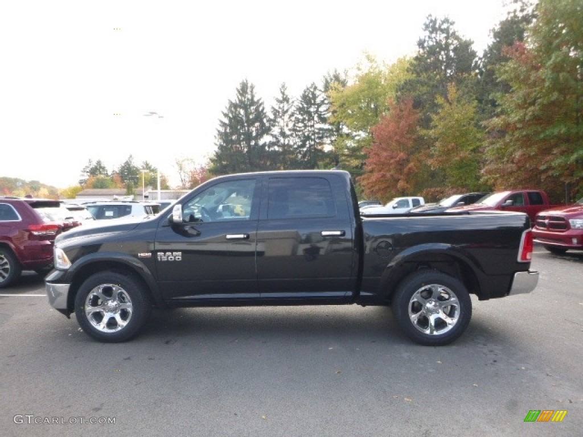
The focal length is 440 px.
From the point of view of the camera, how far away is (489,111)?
30000 millimetres

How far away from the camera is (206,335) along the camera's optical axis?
5512 mm

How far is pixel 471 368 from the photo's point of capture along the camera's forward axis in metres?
4.37

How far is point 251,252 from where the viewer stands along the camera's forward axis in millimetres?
5074

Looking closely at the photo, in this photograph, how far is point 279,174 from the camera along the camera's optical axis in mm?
5344

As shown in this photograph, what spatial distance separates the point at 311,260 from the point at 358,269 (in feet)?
1.79

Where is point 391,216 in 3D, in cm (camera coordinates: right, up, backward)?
(126, 2, -552)

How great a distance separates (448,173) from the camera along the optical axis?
94.0 ft

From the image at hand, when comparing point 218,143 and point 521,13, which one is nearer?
point 521,13

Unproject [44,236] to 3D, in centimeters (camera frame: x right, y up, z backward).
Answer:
(-489, -37, -873)

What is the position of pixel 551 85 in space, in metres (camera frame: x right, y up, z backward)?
(10.15, 5.19, -17.25)

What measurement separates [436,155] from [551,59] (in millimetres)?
11600

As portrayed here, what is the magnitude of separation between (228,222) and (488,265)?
304 cm

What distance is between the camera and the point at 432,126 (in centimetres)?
3152

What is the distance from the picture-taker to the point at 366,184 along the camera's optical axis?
3381 cm

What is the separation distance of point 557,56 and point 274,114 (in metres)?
42.4

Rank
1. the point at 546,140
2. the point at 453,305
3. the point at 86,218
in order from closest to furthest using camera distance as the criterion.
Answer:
the point at 453,305 → the point at 86,218 → the point at 546,140

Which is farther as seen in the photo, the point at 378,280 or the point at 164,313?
the point at 164,313

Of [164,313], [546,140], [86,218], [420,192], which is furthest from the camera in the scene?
[420,192]

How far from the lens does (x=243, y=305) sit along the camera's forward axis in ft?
17.0

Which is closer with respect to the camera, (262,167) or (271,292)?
(271,292)

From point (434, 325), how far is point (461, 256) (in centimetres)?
84

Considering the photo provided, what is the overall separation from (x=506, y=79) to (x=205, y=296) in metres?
19.0
